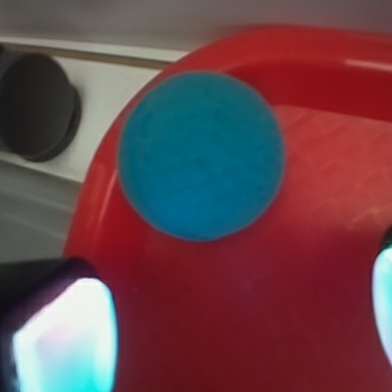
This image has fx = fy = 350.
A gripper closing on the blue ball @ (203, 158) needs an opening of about 4.2 centimetres.
